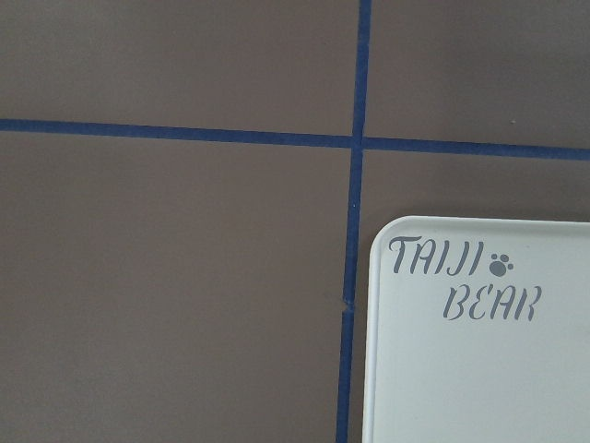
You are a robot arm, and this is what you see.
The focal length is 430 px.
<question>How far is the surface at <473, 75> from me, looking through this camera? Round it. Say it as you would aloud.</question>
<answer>Thirty-five centimetres</answer>
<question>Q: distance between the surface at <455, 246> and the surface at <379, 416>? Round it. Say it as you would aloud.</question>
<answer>Fifteen centimetres</answer>
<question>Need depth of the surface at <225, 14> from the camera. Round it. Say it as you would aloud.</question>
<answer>Thirty-five centimetres</answer>
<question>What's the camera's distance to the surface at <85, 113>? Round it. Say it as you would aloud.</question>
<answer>Thirty-five centimetres</answer>
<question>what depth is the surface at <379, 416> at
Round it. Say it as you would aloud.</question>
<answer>Thirty-six centimetres</answer>
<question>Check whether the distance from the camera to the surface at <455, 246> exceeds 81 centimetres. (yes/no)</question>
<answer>No</answer>
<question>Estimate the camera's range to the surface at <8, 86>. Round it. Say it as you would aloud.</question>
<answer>Thirty-five centimetres</answer>
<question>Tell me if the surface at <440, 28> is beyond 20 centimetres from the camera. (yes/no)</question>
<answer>Yes</answer>
